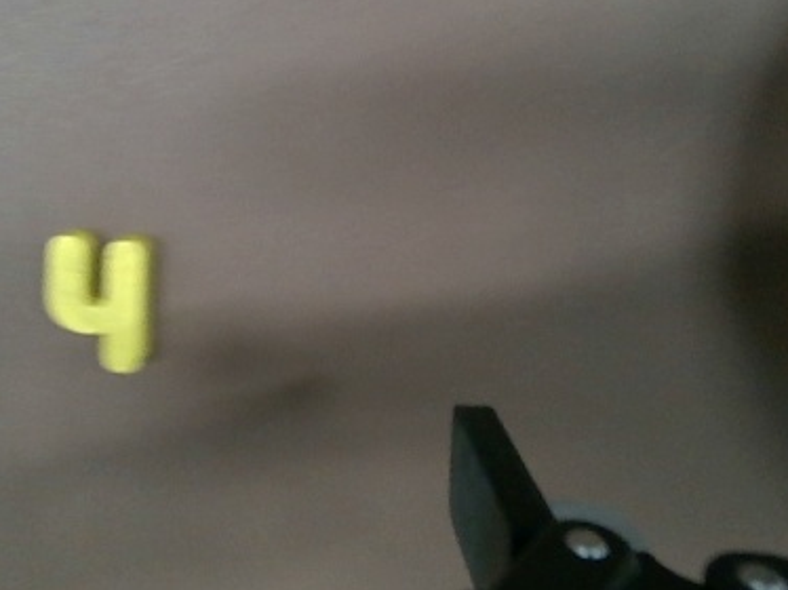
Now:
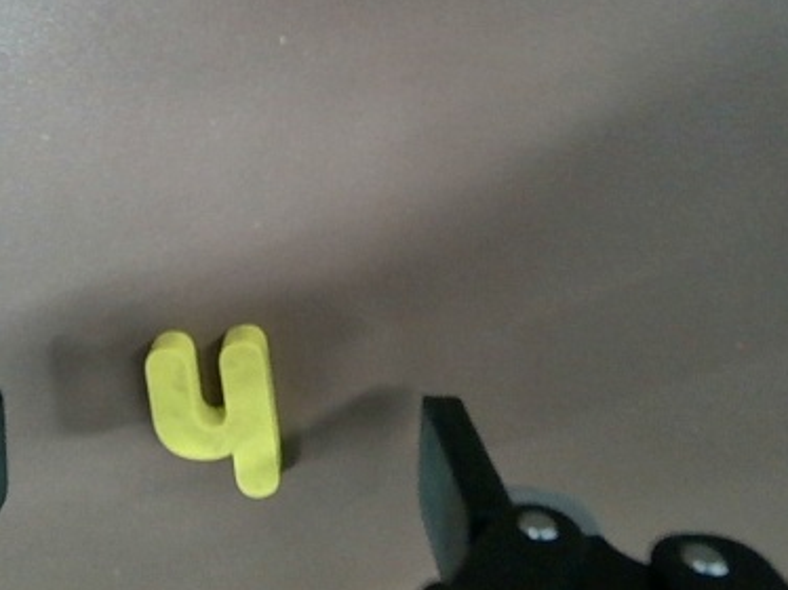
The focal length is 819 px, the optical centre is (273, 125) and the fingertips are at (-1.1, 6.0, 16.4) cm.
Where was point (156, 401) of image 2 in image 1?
[49, 275]
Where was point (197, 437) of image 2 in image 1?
[77, 312]
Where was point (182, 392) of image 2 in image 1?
[70, 272]
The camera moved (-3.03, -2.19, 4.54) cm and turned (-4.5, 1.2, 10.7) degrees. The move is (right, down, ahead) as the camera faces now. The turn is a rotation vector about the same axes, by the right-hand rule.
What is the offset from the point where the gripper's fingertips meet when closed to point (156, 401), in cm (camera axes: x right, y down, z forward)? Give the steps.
Same point in image 1: (49, 275)
Lens distortion: small
Without the rotation = (49, 275) rotated by (4.5, -1.2, -10.7) degrees = (59, 250)
Shift in y = 250 - 401 = -151 px
Pixels from centre = 250 - 125 = 125 px
Depth = (focal length * move down - pixels from centre * move ahead) / shift = (819 * (-2.19) - 125 * 4.54) / (-151) = (-1793.61 - 567.5) / (-151) = -2361.11 / (-151) = 15.6 cm
Right of the camera = (x - centre x) * depth / focal length = (156 - 273) * 15.6 / 819 = -2.2 cm
Down from the camera = (y - centre y) * depth / focal length = (401 - 125) * 15.6 / 819 = 5.3 cm
Offset = (right, down, depth) - fingertips = (-2.2, 5.3, 15.6) - (-1.1, 6.0, 16.4) = (-1.1, -0.7, -0.8) cm
Between the fingers? yes
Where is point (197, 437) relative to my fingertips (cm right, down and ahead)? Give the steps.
Same point in image 1: (77, 312)
Lens distortion: small
Without the rotation = (77, 312) rotated by (4.5, -1.2, -10.7) degrees = (94, 281)
Shift in y = 281 - 437 = -156 px
Pixels from centre = 281 - 125 = 156 px
Depth = (focal length * move down - pixels from centre * move ahead) / shift = (819 * (-2.19) - 156 * 4.54) / (-156) = (-1793.61 - 708.24) / (-156) = -2501.85 / (-156) = 16.0 cm
Right of the camera = (x - centre x) * depth / focal length = (197 - 273) * 16.0 / 819 = -1.5 cm
Down from the camera = (y - centre y) * depth / focal length = (437 - 125) * 16.0 / 819 = 6.1 cm
Offset = (right, down, depth) - fingertips = (-1.5, 6.1, 16.0) - (-1.1, 6.0, 16.4) = (-0.4, 0.1, -0.4) cm
Between the fingers? yes
